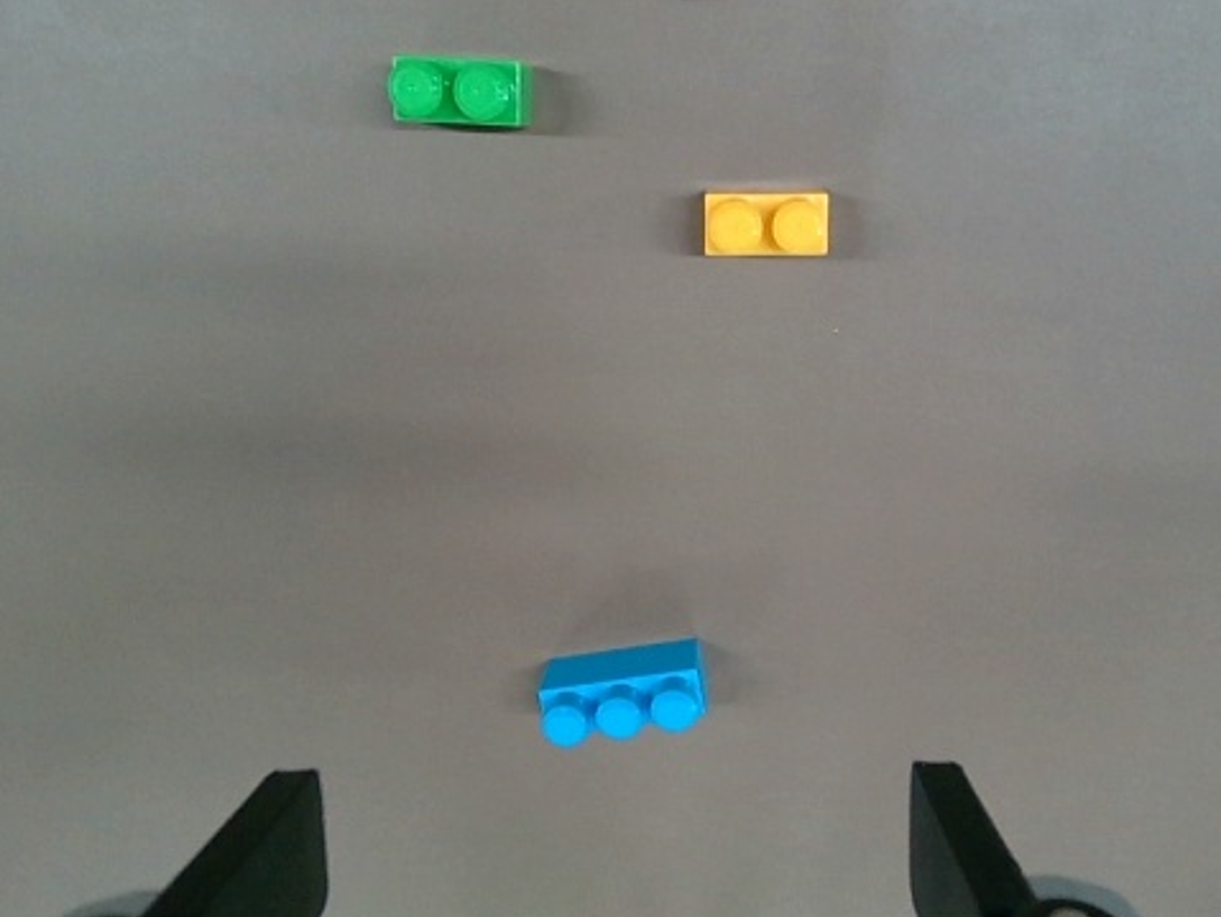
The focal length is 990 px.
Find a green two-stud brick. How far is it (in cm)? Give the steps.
Pixel: (448, 90)
Opposite edges: (389, 86), (529, 94)
Apparent size = √((529 - 389)² + (94 - 86)²) = 140 px
True size ≈ 6.7 cm
Depth = focal length · true size / apparent size = 990 · 6.7 / 140 = 47.4 cm
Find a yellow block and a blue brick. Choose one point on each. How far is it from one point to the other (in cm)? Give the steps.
Yellow block: at (788, 220), depth ≈ 49.1 cm
Blue brick: at (616, 690), depth ≈ 57.9 cm
Difference across the image ≈ 27.4 cm
Depth difference = 57.9 - 49.1 = 8.8 cm
Total distance = √(difference across the image² + depth difference²) = √(27.4² + 8.8²) = 28.8 cm
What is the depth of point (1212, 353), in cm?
55.0
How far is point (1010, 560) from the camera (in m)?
0.587
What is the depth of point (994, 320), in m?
0.548
